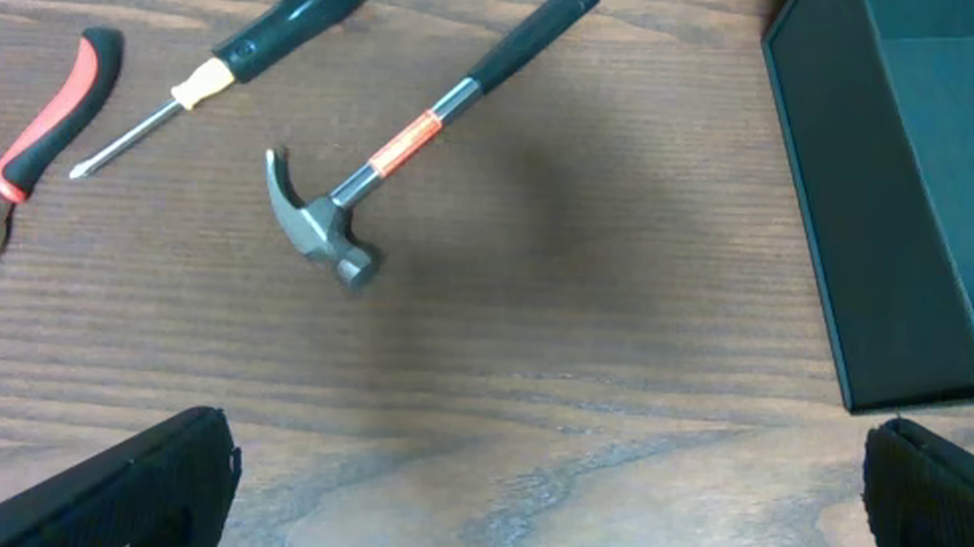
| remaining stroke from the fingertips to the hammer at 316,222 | 6.2 inches. |
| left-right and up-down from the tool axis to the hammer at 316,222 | 3.6 inches to the left / 1.6 inches down. |
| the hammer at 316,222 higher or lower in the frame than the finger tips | Higher. |
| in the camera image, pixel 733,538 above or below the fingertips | Below. |
